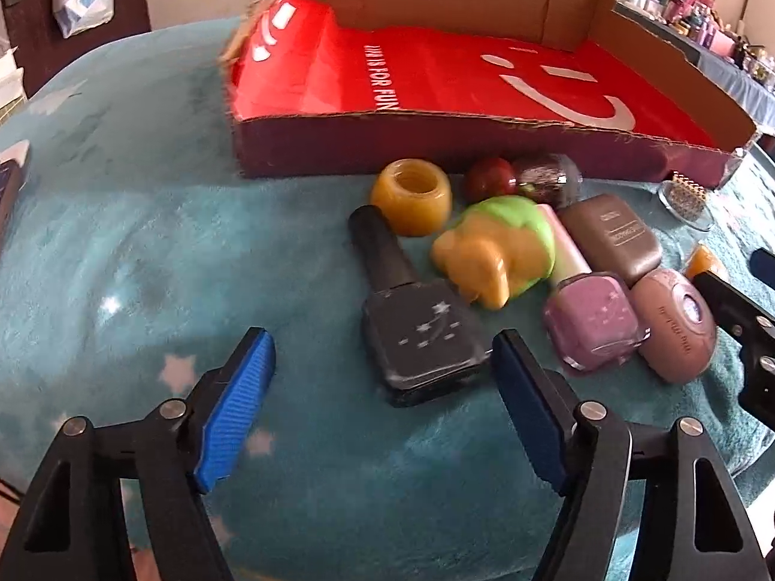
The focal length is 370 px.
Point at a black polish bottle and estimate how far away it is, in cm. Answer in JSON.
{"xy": [414, 312], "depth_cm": 11.4}
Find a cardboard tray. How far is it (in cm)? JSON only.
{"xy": [444, 144], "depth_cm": 16.3}
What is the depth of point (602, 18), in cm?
31.8
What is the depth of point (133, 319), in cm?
11.8
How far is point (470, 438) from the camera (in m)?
0.10
